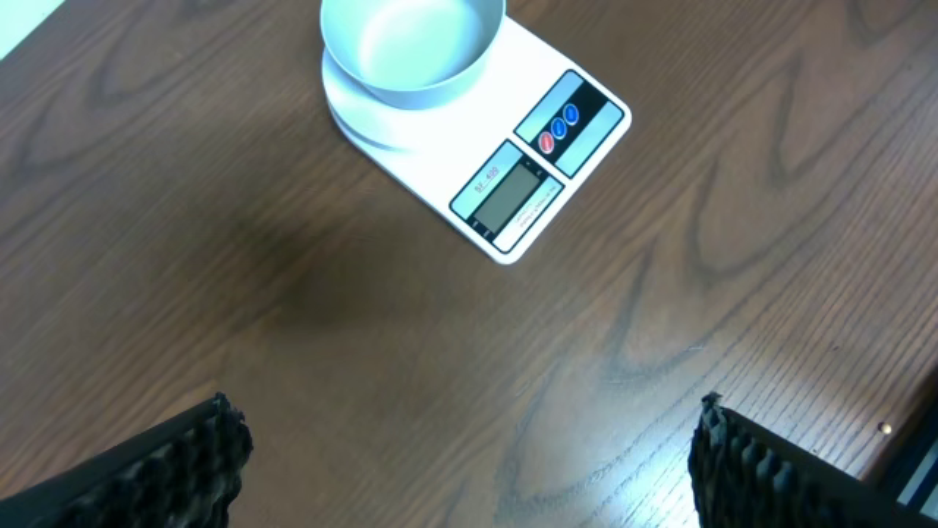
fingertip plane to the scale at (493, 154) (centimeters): 27.3
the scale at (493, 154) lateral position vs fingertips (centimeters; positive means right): 1.5
